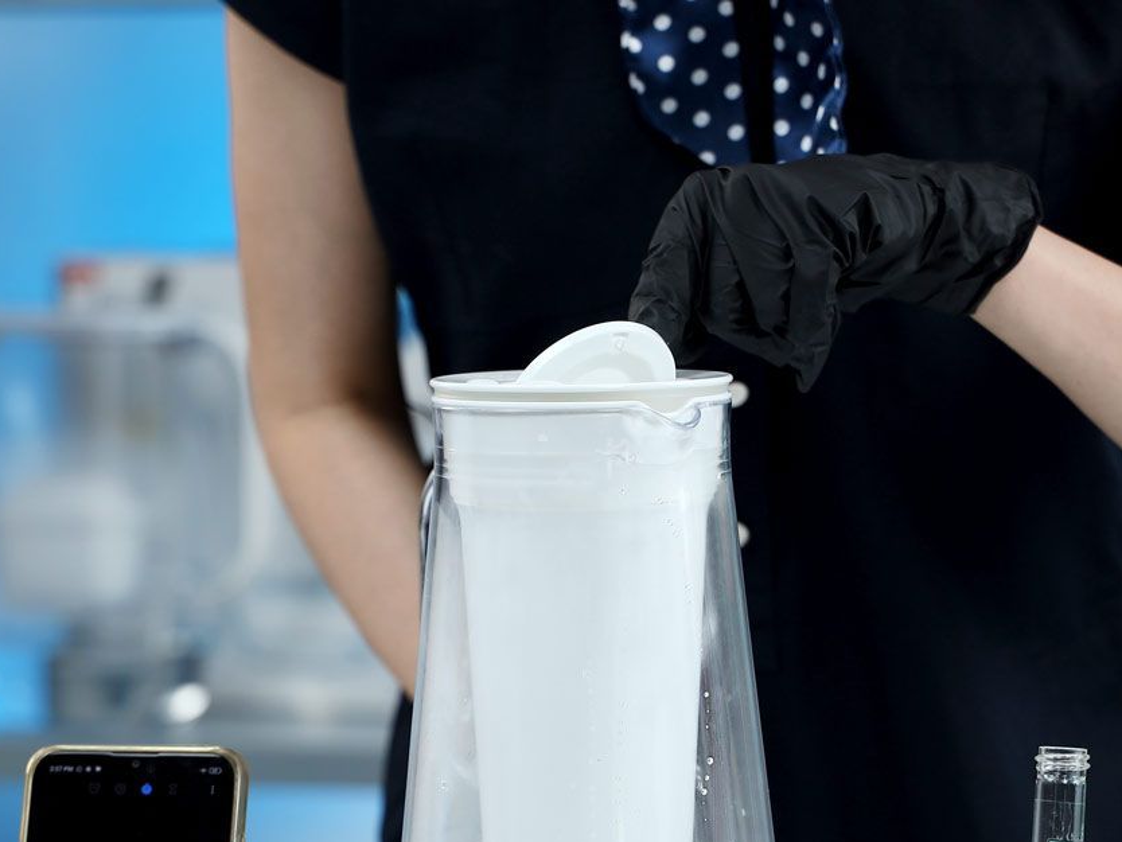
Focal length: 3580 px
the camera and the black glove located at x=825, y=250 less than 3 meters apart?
yep
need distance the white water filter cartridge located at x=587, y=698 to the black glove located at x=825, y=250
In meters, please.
0.3 meters
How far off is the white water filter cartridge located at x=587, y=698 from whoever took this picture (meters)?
1.2 meters
